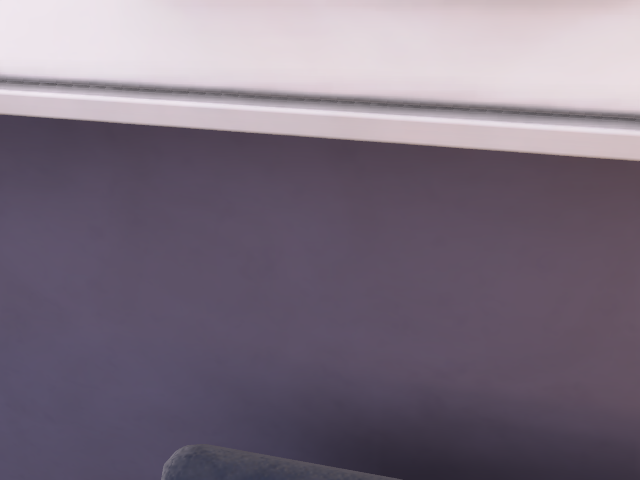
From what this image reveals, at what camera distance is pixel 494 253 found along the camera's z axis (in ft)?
3.39

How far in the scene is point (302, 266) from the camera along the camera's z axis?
1140 mm

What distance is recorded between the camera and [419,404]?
1276 mm

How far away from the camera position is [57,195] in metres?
1.18

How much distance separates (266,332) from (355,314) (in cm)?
20.2

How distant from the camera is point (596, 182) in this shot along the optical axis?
0.92m

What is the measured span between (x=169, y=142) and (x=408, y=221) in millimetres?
434

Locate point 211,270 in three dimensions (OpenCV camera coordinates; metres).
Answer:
(-0.213, 0.060, 1.197)

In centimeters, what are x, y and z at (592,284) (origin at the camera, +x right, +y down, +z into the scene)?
(45.8, 7.5, 102.3)

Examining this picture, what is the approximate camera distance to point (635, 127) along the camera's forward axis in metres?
0.54

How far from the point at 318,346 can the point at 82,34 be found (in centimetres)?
79.5

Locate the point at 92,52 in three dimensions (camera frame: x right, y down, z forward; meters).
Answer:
(-0.236, -0.195, 0.632)

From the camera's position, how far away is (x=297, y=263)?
1.14 m

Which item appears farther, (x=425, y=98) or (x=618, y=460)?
(x=618, y=460)

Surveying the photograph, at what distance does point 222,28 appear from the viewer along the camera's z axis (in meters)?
0.59

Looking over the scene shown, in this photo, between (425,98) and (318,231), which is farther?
(318,231)

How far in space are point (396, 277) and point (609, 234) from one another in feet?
1.18

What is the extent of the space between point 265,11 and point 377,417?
3.228 feet

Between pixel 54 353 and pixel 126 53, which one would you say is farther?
pixel 54 353

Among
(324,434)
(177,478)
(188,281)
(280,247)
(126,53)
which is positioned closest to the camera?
(126,53)

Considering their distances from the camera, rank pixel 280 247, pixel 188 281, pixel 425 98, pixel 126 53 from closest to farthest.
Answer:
pixel 425 98 → pixel 126 53 → pixel 280 247 → pixel 188 281

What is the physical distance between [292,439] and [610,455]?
2.249 ft

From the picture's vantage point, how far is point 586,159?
90.7 cm
